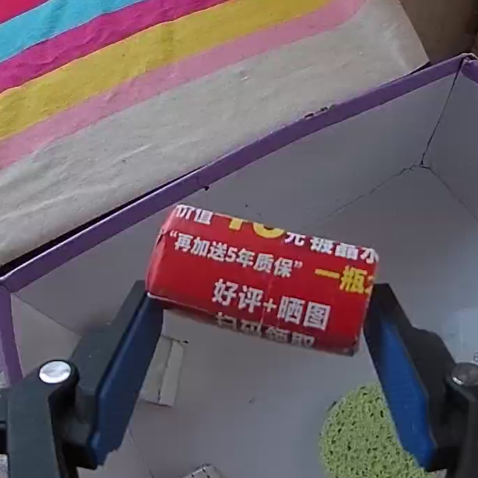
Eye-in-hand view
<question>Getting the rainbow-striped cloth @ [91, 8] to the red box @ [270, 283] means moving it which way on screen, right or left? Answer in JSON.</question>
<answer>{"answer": "right"}</answer>
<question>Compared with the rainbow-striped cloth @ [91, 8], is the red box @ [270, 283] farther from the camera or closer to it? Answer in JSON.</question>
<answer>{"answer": "closer"}</answer>
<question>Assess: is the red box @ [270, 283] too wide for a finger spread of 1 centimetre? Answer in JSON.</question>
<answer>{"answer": true}</answer>
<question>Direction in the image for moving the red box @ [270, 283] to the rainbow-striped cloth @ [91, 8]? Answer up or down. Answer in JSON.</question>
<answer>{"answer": "up"}</answer>
